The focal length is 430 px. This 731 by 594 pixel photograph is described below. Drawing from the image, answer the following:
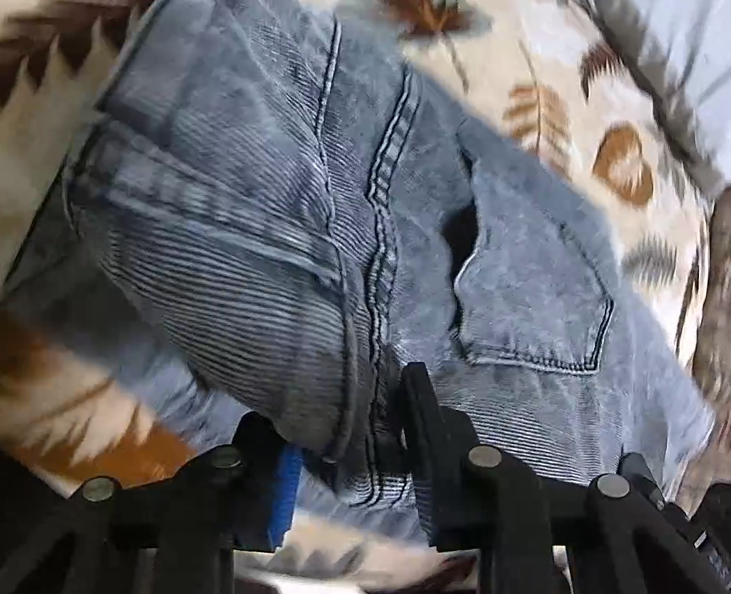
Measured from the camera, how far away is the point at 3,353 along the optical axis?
4.73 inches

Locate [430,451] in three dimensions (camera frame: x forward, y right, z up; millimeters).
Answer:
(83, 13, -32)

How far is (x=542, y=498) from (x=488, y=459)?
1.5 centimetres

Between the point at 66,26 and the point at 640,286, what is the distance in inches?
21.16

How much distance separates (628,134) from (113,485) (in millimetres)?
546

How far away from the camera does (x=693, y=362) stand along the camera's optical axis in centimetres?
53.5

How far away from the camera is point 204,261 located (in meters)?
0.096

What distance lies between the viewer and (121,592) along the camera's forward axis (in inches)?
1.96

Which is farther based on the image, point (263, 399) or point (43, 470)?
point (43, 470)

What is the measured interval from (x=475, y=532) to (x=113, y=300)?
0.127 metres

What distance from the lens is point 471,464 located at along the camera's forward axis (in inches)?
2.98

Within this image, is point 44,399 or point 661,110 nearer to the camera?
point 44,399

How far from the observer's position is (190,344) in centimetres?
9.8

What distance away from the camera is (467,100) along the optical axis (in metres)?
0.255

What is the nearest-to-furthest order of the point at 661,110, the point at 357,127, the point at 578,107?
the point at 357,127 → the point at 578,107 → the point at 661,110

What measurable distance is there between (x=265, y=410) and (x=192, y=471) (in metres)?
0.027

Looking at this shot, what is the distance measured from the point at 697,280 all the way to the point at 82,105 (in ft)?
2.561

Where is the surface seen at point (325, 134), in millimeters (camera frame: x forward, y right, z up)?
(160, -16, 64)

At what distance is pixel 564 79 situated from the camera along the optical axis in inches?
13.17

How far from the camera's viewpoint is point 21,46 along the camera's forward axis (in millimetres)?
110

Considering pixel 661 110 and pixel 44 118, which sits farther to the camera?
pixel 661 110

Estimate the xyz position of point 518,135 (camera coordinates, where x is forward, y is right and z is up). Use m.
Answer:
(0.286, 0.114, 0.117)

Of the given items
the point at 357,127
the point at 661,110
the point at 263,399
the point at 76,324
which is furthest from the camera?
the point at 661,110
